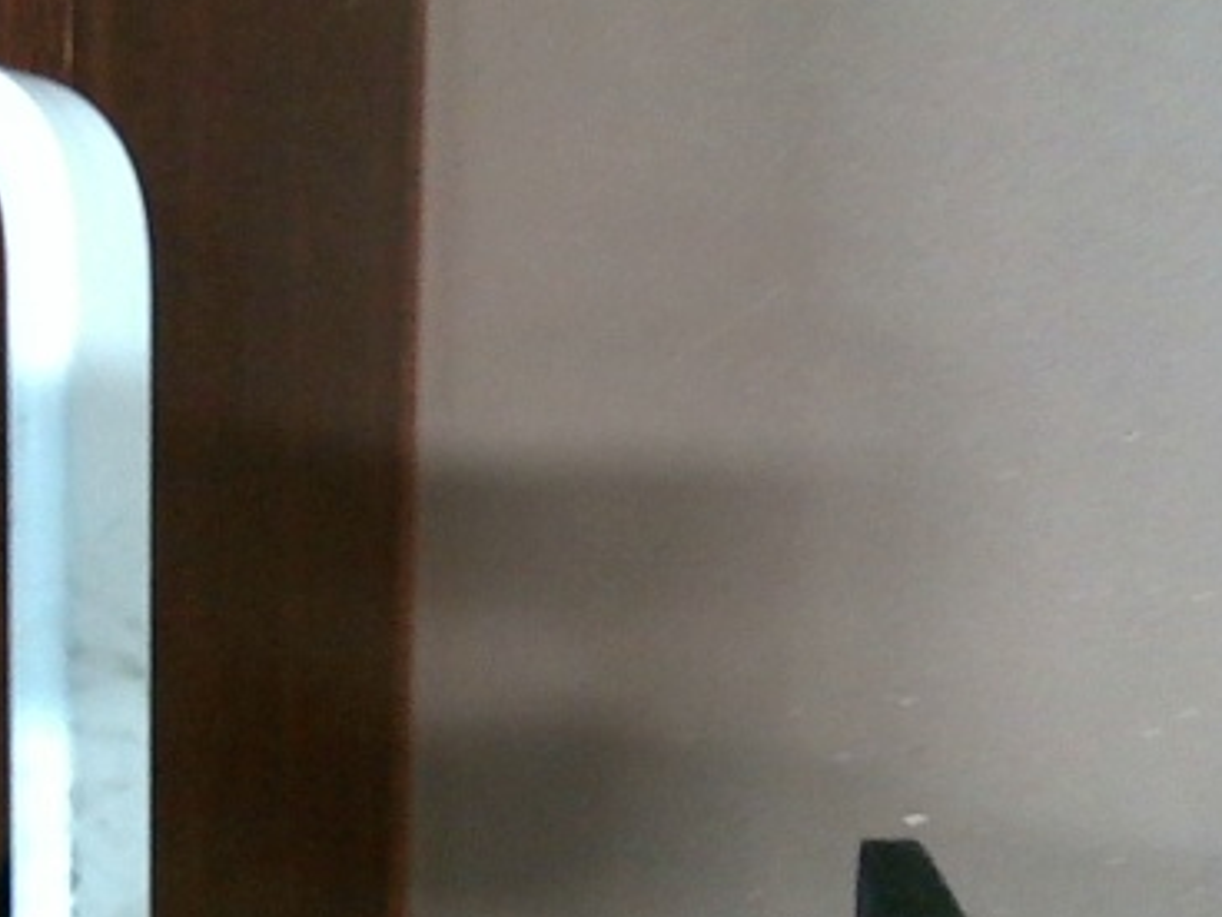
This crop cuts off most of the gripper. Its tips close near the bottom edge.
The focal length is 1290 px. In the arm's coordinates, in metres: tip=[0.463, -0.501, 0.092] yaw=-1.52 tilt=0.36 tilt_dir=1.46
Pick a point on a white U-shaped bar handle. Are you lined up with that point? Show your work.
White U-shaped bar handle: pixel (58, 157)
Going straight down, the gripper lands at: (685, 711)
Gap right in the image ≈ -0.016 m
Gap up in the image ≈ 0.088 m
Image right, in the arm's axes = (cos(yaw), sin(yaw)) = (cos(-1.52), sin(-1.52)) = (0.051, -0.999)
Image up, in the arm's axes = (-sin(yaw), cos(yaw)) = (0.999, 0.051)
Move = gap right * image right + gap up * image up = -0.016 * (0.051, -0.999) + 0.088 * (0.999, 0.051) = (0.087, 0.020) m
Goal = tip + move = (0.463, -0.501) + (0.087, 0.020) = (0.550, -0.481) m
Distance to move = sqrt(0.087^2 + 0.020^2) = 0.089 m
Lined up (within 0.02 m)? 0.089 >= 0.02, so no
